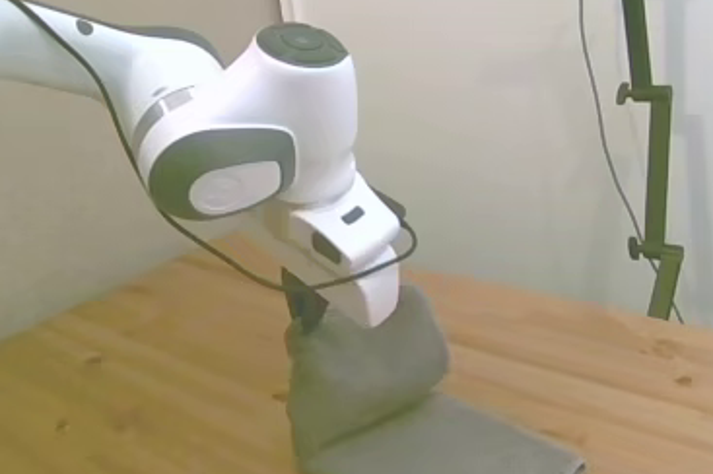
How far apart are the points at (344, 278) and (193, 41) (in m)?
0.241
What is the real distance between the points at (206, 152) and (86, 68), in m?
0.132
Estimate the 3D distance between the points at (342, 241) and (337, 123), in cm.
10.2
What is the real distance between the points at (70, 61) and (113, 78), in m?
0.040
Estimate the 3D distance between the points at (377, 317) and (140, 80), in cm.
28.2
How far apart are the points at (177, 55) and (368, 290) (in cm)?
24.7
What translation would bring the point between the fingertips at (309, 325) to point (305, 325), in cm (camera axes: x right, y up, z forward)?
-0.3, 0.5, -2.0
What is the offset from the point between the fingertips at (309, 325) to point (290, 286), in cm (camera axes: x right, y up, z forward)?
-1.7, 4.7, -3.6
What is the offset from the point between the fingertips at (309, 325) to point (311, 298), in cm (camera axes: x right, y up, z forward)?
0.5, 3.9, -5.6
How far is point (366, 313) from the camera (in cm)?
65.9
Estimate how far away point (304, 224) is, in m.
0.630
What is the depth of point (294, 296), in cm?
76.1
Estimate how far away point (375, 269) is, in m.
0.641
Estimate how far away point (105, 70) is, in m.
0.602
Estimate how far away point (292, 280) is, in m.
0.748
